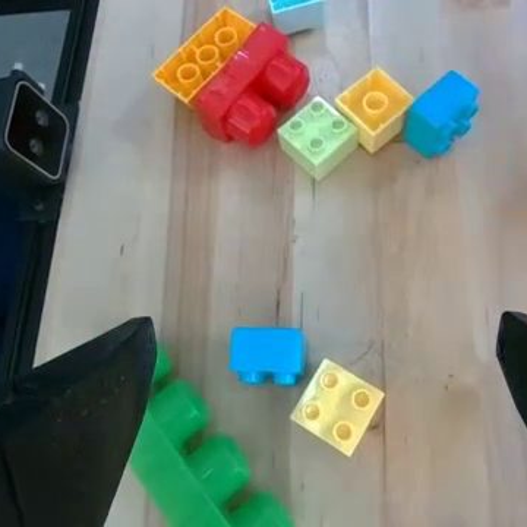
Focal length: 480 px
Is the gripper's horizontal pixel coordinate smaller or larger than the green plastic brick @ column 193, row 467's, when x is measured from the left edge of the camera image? larger
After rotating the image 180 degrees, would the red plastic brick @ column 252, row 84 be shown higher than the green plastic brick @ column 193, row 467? no
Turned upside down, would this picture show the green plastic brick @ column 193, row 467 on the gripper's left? no
